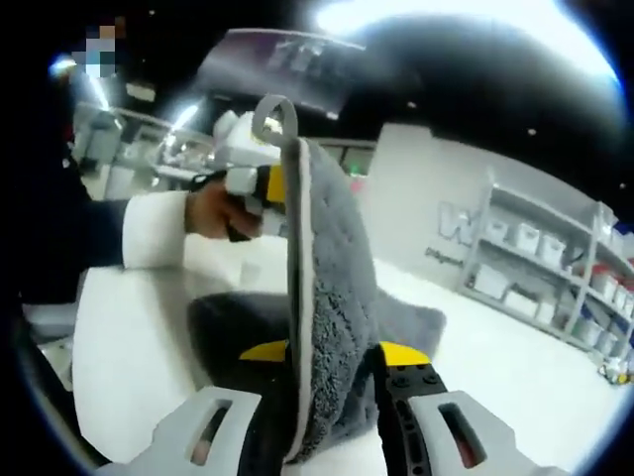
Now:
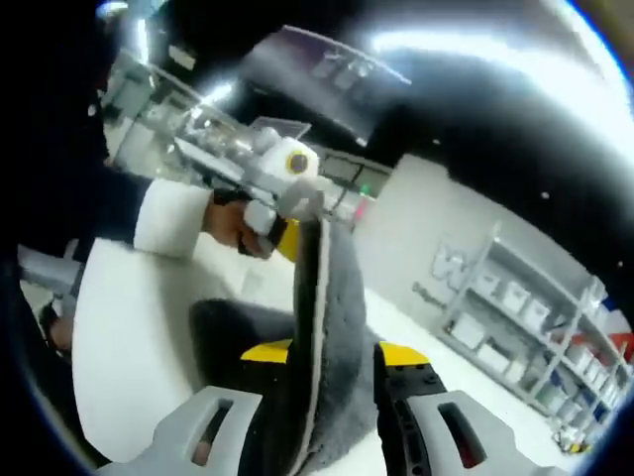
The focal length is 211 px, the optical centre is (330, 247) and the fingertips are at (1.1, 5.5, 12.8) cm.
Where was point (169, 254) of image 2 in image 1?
[159, 264]
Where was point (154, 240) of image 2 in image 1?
[141, 255]
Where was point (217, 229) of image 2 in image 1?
[201, 222]
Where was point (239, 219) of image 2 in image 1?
[221, 200]
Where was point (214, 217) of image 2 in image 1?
[195, 209]
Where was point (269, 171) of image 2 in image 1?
[239, 144]
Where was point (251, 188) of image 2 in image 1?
[225, 165]
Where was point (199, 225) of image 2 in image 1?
[182, 225]
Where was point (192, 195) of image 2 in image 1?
[169, 199]
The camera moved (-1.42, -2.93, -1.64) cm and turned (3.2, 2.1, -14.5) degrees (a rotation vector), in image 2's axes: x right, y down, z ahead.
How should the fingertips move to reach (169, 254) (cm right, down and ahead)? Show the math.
In image 1: (159, 264)
Lens distortion: too large to triangulate
Depth by eye ≈ 21.4 cm
Right of the camera ≈ -20.8 cm
Down from the camera ≈ 0.9 cm
Offset = (right, down, depth) - fingertips = (-20.8, 0.9, 21.4) - (1.1, 5.5, 12.8) = (-21.9, -4.6, 8.6) cm
Between the fingers? no
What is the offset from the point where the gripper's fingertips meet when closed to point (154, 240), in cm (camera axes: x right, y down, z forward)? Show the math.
In image 1: (141, 255)
Lens distortion: too large to triangulate
Depth by eye ≈ 19.1 cm
Right of the camera ≈ -21.8 cm
Down from the camera ≈ -0.8 cm
Offset = (right, down, depth) - fingertips = (-21.8, -0.8, 19.1) - (1.1, 5.5, 12.8) = (-22.9, -6.3, 6.3) cm
Between the fingers? no
